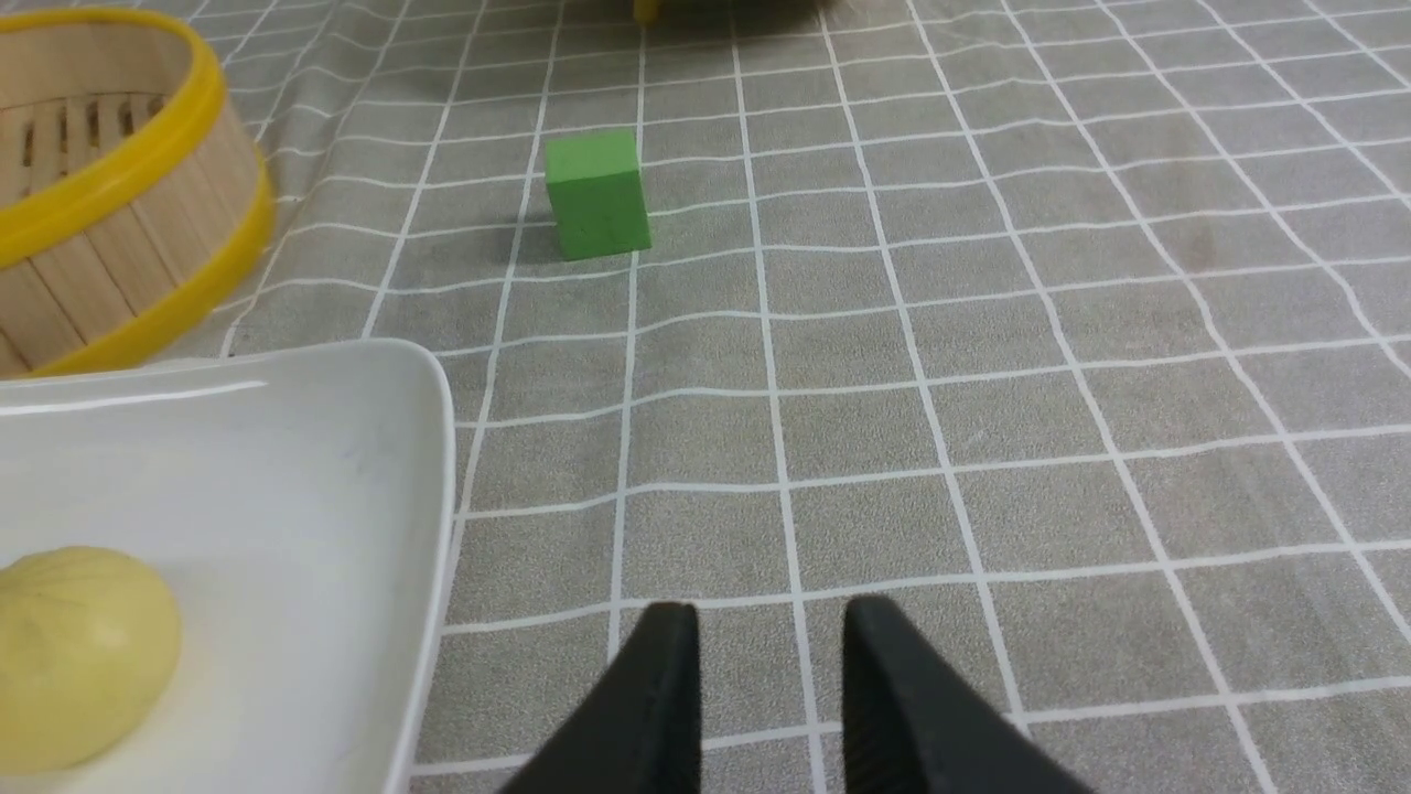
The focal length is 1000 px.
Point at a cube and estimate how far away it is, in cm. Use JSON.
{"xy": [598, 195], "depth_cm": 38.0}
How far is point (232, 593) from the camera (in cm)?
27.5
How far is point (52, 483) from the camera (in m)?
0.309
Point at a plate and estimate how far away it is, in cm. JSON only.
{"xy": [365, 441], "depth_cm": 30.8}
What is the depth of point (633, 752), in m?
0.081
